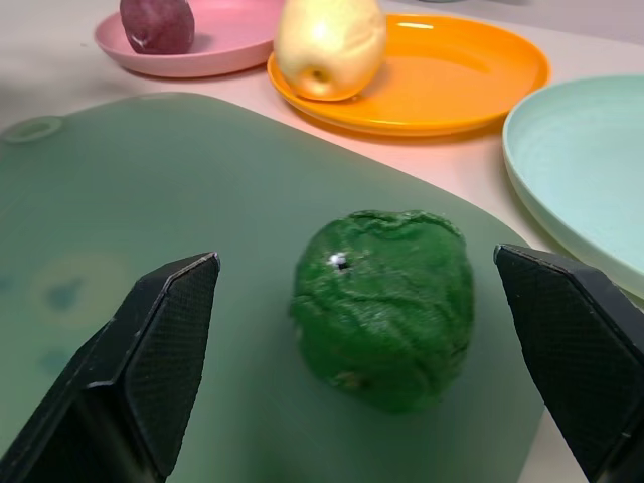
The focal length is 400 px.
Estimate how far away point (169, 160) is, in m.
0.230
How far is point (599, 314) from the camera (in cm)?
6.4
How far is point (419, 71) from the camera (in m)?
0.306
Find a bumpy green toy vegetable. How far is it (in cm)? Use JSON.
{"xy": [382, 308], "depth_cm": 9.8}
